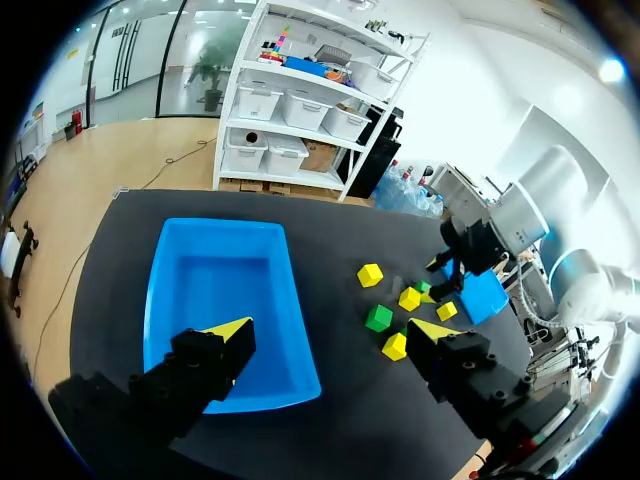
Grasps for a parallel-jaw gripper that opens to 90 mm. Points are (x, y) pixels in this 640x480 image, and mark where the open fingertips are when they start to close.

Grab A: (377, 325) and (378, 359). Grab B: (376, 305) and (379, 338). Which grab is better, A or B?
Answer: B

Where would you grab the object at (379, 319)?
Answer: [[370, 305], [384, 335]]

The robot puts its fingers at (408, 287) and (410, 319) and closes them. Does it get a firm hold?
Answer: Yes

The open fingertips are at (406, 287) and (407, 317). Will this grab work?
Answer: Yes

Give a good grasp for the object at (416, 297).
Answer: [[393, 298], [418, 307]]

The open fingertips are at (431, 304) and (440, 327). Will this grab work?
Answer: No

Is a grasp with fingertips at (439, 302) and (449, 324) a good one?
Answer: Yes

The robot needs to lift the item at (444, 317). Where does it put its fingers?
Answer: [[439, 302], [449, 324]]

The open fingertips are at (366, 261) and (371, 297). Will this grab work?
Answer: Yes

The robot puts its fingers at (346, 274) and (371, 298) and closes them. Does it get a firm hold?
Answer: No

